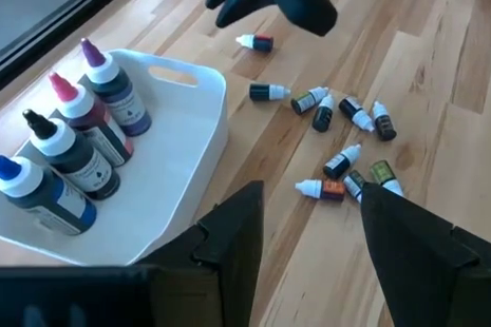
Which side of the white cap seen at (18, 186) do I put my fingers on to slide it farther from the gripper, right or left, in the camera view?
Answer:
Right
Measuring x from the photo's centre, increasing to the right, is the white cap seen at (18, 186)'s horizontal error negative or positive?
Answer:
Negative
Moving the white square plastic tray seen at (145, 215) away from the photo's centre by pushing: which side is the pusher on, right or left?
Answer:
Right
